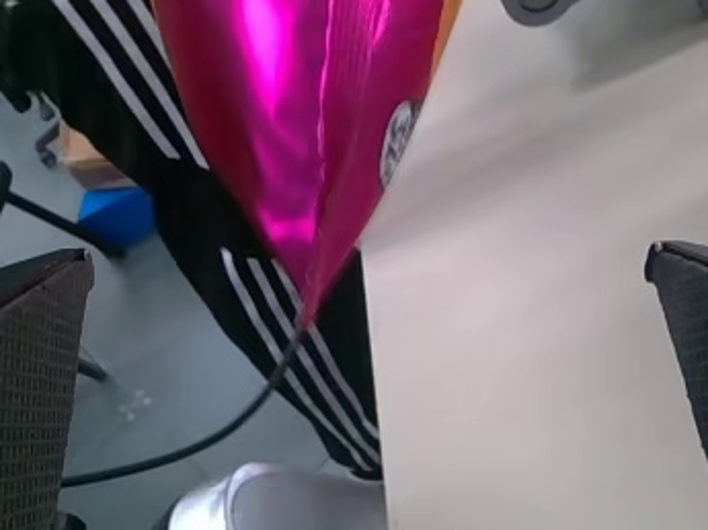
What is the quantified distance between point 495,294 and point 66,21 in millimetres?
583

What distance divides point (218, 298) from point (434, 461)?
72.5 centimetres

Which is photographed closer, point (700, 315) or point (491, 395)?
point (700, 315)

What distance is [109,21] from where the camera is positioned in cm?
77.0

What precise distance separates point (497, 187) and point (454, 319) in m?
0.089

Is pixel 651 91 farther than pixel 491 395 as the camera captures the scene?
Yes

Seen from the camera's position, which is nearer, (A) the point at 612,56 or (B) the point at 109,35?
(A) the point at 612,56

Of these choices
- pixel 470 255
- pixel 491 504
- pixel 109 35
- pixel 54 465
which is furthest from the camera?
pixel 109 35

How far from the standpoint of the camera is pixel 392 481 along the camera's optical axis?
323 millimetres

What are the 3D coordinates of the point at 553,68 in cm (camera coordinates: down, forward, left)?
(-11.7, 48.4, -11.8)

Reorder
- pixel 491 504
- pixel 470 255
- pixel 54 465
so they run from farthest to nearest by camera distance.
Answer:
pixel 470 255, pixel 491 504, pixel 54 465

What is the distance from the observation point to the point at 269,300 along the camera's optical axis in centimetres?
100.8

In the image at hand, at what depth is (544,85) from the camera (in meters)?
0.474

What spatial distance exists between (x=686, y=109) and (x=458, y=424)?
201mm

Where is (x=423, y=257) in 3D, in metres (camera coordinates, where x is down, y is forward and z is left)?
(-0.004, 0.412, -0.035)

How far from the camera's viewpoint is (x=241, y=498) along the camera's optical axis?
1.455ft

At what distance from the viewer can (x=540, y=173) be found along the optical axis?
1.379 ft

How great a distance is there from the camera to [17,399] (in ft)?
0.247

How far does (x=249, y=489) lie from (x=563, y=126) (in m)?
0.261

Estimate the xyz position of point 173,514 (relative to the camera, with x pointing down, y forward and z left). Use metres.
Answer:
(0.140, 0.455, 0.102)

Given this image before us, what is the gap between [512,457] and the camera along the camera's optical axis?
310 mm

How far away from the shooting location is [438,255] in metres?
0.409

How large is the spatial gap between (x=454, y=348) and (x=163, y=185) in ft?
2.002
